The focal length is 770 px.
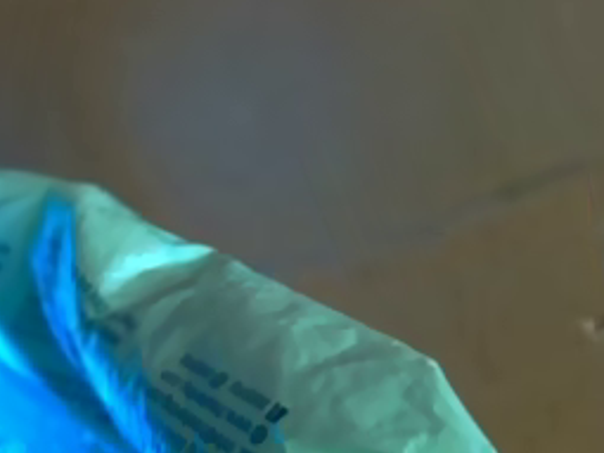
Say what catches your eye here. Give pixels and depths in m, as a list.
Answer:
- green packet [223,428]: 0.077 m

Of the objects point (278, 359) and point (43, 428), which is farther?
point (43, 428)

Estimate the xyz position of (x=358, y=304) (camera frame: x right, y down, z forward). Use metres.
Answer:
(0.017, 0.023, 0.226)

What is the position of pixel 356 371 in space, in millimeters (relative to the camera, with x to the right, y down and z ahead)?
(6, 15, 80)

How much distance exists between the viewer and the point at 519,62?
20.1 cm

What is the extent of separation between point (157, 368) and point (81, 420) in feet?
0.065

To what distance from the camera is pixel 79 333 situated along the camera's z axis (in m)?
0.092

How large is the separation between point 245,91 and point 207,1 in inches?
1.02

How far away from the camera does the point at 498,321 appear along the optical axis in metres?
0.220

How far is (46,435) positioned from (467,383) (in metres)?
0.151

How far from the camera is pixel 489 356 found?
0.223 metres

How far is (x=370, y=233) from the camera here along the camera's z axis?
0.721 feet

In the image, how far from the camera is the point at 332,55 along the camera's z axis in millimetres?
209

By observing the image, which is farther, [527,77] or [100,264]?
[527,77]

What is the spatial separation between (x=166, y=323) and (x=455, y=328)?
0.488 feet

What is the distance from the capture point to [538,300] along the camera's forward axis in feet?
0.708

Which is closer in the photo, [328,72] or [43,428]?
[43,428]

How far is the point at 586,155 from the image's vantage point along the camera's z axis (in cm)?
20.4
